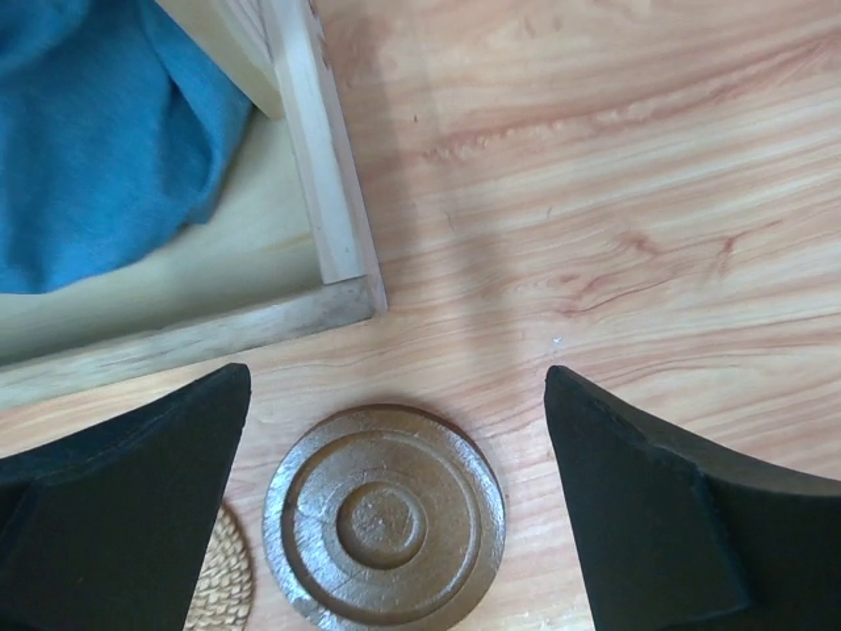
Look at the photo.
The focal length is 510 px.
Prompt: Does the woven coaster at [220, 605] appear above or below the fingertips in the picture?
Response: In the picture, the woven coaster at [220, 605] is below the fingertips.

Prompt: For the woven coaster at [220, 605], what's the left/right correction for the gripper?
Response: About 3.4 inches to the left.

